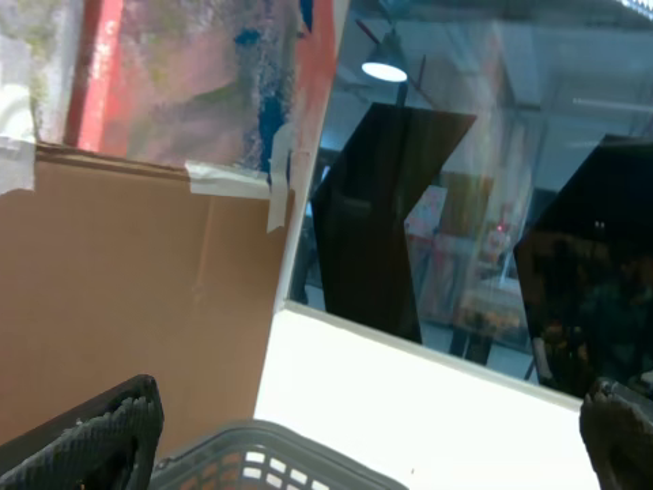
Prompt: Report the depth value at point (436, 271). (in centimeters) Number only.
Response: 79.8

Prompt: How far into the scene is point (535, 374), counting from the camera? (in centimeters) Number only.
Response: 70.9

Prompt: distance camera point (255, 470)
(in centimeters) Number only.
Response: 62.8

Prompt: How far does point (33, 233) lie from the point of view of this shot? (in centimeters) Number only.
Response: 48.6

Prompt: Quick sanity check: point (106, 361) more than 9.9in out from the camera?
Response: Yes.

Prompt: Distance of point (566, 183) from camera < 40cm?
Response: No.

